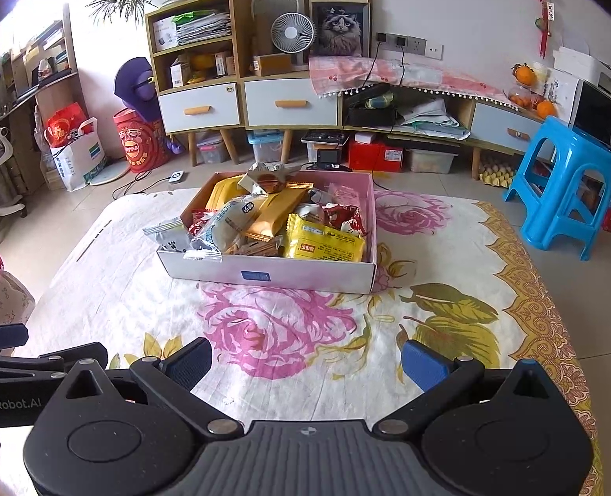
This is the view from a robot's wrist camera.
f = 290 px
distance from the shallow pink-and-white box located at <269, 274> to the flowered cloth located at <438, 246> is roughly 0.234 metres
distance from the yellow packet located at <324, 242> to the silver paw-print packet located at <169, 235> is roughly 0.172 metres
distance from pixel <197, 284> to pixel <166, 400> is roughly 0.293 metres
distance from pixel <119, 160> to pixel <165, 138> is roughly 0.479 metres
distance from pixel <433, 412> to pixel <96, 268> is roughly 0.477 metres
